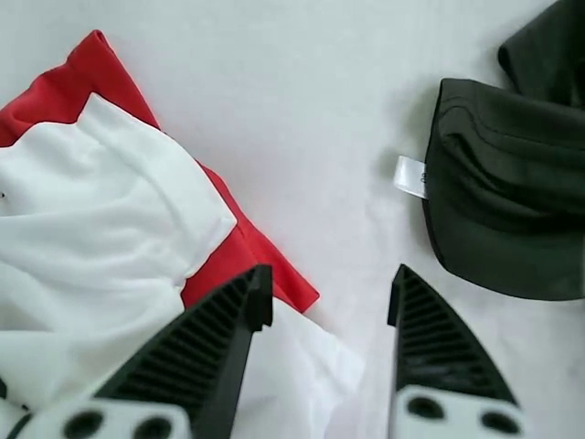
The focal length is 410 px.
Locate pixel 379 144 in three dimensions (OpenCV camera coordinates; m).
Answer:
(0.040, -0.035, 0.190)

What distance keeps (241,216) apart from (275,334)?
54 mm

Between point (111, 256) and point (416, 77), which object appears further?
point (416, 77)

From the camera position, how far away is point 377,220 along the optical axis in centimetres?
19.2

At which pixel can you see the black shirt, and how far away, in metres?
(512, 210), 0.179 metres

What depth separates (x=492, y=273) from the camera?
18.2 centimetres

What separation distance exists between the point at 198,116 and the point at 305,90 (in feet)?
0.17

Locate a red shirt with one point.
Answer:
(248, 248)

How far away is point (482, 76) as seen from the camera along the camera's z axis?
0.598ft

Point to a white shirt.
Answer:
(101, 248)

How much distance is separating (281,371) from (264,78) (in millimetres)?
131

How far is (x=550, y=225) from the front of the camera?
0.18 m

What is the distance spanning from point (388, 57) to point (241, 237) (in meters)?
0.10

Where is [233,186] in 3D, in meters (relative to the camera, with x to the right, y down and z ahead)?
(-0.029, -0.017, 0.200)

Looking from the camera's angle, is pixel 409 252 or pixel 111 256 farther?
pixel 409 252

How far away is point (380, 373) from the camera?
0.20 meters

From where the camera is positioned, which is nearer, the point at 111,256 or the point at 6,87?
the point at 111,256

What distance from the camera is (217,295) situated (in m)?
0.11

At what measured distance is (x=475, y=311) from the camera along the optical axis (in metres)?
0.19

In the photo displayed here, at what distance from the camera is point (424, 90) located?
18.6 centimetres
